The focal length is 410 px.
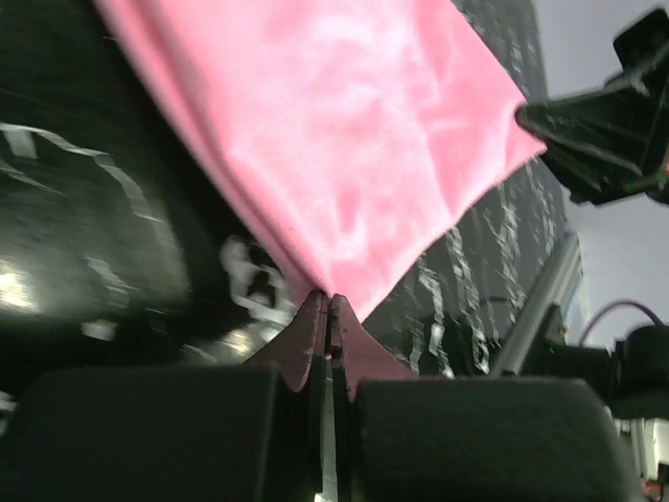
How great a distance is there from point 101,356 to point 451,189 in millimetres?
179

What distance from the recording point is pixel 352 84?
19.0 centimetres

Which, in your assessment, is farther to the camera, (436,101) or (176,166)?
(436,101)

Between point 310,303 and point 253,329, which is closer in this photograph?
point 310,303

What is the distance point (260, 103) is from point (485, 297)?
0.278 meters

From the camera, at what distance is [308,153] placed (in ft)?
0.542

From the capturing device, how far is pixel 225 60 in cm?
14.2

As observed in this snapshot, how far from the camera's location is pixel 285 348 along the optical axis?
88 millimetres

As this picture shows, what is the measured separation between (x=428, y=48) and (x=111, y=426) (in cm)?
25.4

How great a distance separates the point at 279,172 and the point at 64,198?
0.227ft

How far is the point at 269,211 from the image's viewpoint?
0.141 meters

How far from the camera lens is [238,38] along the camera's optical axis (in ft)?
0.484

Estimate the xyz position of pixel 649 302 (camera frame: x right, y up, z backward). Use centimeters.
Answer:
(51.1, -7.8, -65.7)

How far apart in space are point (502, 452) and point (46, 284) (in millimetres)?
126

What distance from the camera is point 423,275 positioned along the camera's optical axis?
27.7 cm

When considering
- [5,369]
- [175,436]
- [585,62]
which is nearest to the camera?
[175,436]

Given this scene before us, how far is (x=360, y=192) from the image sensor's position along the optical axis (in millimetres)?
179

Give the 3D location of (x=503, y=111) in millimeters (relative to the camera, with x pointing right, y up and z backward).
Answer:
(102, 87, -246)

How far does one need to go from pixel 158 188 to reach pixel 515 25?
486 millimetres

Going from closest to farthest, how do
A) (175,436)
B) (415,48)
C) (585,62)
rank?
(175,436)
(415,48)
(585,62)

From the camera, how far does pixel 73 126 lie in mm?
121

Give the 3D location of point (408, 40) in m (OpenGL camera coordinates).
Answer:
(0.040, 0.120, -0.226)

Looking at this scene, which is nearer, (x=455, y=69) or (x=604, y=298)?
(x=455, y=69)
